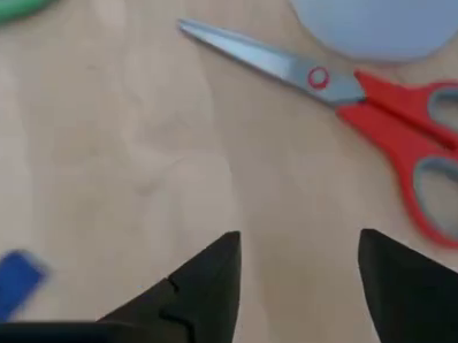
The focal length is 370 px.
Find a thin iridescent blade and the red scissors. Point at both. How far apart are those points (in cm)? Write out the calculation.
Thin iridescent blade: pixel (334, 86), depth ≈ 18.4 cm
Red scissors: pixel (388, 109), depth ≈ 17.9 cm
Difference across the image ≈ 2.8 cm
Depth difference = 18.4 - 17.9 = 0.5 cm
Total distance = √(difference across the image² + depth difference²) = √(2.8² + 0.5²) = 2.8 cm
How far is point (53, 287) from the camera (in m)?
0.169
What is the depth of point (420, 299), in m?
0.072
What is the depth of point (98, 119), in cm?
18.5
